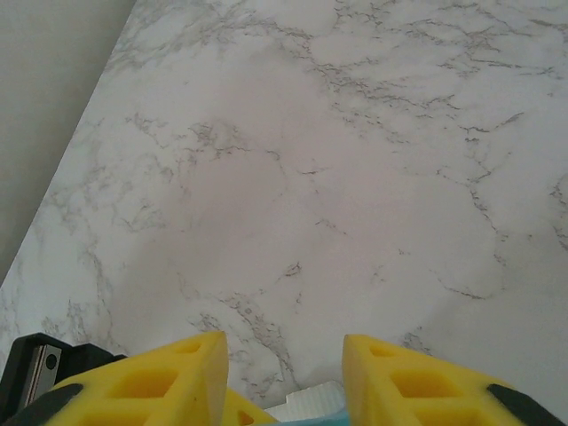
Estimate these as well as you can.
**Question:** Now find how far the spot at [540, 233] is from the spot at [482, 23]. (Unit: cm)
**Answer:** 13.8 centimetres

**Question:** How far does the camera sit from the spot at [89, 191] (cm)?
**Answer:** 43.8 centimetres

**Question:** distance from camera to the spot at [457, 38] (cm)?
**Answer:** 22.1 centimetres

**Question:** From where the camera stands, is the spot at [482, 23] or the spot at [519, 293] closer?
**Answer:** the spot at [519, 293]

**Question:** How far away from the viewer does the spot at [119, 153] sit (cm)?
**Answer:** 42.4 centimetres

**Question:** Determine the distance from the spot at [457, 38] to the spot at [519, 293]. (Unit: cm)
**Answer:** 16.1 centimetres

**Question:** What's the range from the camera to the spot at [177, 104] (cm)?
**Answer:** 38.4 centimetres

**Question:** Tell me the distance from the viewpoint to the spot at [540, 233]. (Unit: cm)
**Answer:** 16.5 centimetres

